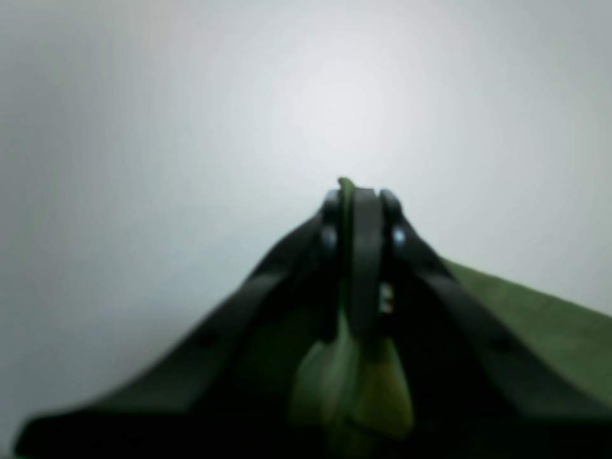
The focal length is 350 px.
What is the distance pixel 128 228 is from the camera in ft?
0.431

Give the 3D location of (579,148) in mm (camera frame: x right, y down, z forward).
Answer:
(112, -34, 128)

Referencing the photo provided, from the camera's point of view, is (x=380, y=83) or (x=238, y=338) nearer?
(x=238, y=338)

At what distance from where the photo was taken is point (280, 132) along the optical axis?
0.132m

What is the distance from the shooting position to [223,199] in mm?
131

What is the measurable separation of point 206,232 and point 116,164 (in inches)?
1.54

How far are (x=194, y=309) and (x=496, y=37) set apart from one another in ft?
0.516

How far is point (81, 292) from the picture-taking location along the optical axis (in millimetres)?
131

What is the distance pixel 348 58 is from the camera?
132mm

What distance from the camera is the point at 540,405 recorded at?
0.047m

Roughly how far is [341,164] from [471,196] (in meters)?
0.053

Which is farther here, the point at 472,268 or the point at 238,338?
the point at 472,268

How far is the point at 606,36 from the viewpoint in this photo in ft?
0.423

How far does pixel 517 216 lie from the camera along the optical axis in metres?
0.128

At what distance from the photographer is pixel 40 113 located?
13.4cm

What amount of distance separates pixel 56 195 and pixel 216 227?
5.5 centimetres

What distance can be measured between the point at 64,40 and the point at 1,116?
0.034m

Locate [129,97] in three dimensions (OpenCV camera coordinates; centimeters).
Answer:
(-6.2, -4.7, 13.3)

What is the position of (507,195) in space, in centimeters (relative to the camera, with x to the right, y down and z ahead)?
(8.0, -1.4, 12.8)

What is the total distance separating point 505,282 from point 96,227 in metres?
0.152
